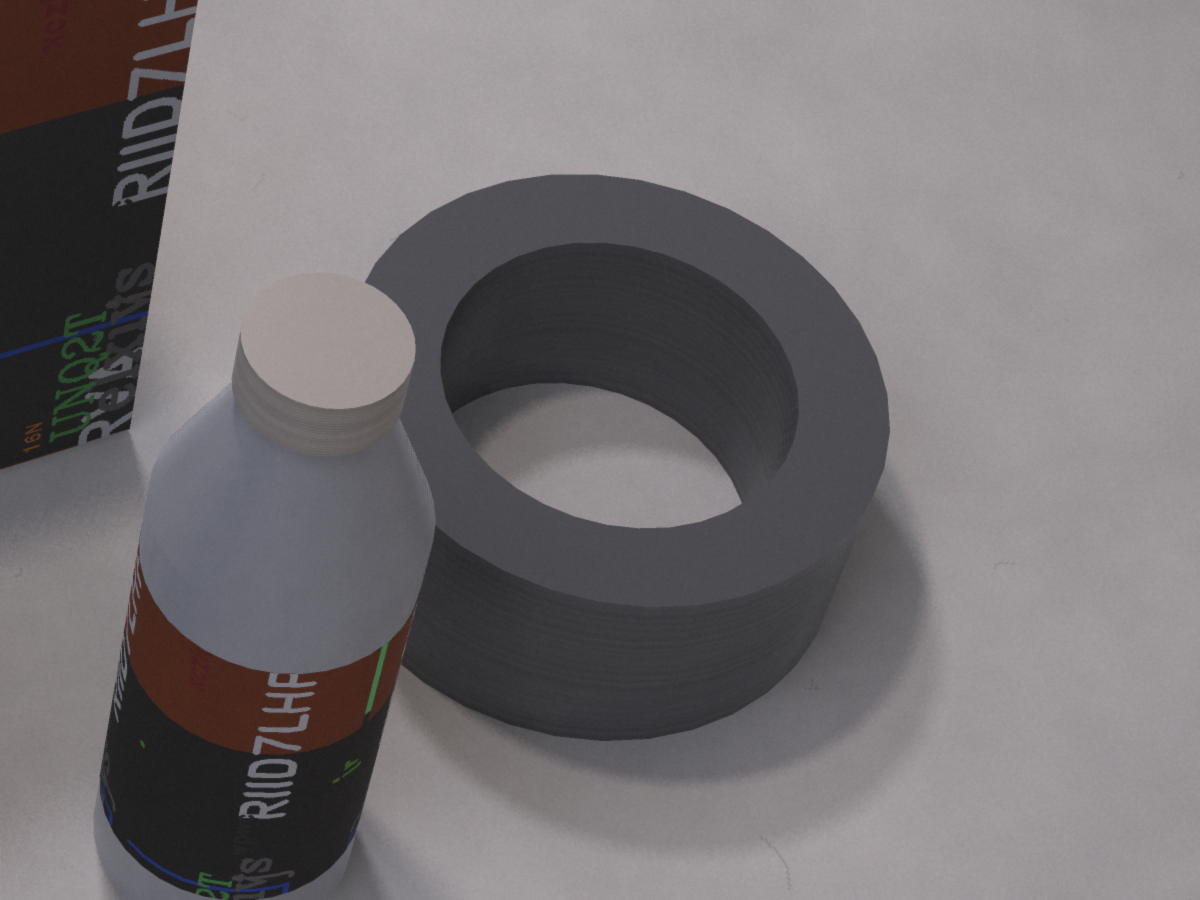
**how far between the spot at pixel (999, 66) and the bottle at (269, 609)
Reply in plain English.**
About 342 mm apart.

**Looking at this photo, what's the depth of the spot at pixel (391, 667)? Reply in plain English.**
About 720 mm.

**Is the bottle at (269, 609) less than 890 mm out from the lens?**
Yes.

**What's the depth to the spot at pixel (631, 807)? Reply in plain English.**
I'd say 807 mm.

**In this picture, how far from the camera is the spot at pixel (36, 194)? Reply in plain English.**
Somewhere near 762 mm.

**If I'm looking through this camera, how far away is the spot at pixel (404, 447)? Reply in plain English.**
That's 689 mm.

